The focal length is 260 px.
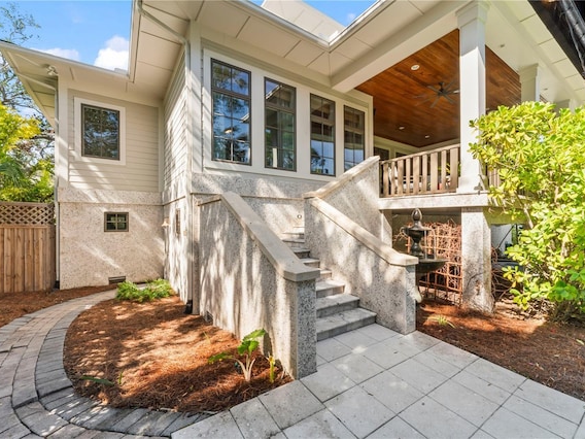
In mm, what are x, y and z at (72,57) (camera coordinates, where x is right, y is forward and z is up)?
(-4862, 5939, 3600)

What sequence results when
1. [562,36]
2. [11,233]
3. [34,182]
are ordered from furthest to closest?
[34,182] → [11,233] → [562,36]

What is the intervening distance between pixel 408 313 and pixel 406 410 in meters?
1.39

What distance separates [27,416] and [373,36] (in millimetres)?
7207

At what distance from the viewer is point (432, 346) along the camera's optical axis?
300 cm

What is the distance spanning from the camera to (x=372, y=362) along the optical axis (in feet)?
8.89

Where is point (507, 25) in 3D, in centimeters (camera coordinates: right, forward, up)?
(405, 474, 366)

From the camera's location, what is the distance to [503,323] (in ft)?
12.1

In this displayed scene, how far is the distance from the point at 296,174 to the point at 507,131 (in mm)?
3981

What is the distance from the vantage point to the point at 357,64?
235 inches

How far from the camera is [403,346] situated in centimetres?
300

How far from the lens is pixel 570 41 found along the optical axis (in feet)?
6.74

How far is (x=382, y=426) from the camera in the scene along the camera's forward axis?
1.91m

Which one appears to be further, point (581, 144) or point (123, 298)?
point (123, 298)

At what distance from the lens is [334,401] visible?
217 cm

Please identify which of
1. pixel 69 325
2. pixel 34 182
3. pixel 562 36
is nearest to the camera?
pixel 562 36

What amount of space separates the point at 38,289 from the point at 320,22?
10498 mm

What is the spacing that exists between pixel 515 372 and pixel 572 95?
9.52 metres

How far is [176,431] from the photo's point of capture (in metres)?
1.92

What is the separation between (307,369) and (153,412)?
1.32 m

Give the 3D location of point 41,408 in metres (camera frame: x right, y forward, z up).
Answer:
(-2.17, 2.33, -1.64)

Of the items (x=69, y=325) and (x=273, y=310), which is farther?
(x=69, y=325)
